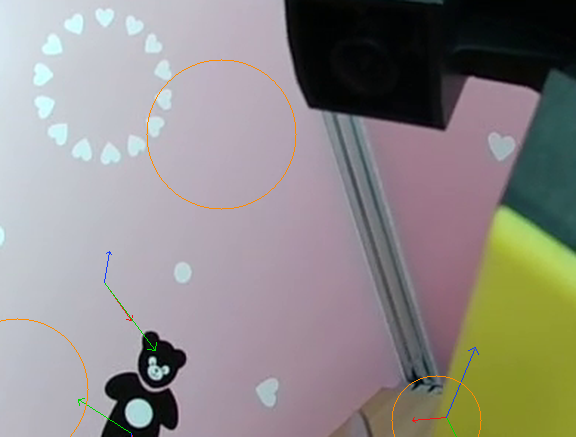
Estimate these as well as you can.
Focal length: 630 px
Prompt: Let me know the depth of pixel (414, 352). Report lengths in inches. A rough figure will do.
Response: about 35 in

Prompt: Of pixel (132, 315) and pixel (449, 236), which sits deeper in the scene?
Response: pixel (449, 236)

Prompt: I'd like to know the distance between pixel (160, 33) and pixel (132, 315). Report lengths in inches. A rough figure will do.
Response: about 13 in

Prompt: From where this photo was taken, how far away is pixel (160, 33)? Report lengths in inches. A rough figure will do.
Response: about 28 in

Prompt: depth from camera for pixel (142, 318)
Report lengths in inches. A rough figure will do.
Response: about 26 in

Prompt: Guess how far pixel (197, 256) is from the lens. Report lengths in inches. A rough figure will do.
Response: about 28 in

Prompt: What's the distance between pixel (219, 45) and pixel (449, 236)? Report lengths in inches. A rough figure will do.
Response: about 16 in

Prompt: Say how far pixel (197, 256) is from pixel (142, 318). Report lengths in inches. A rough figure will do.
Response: about 4 in

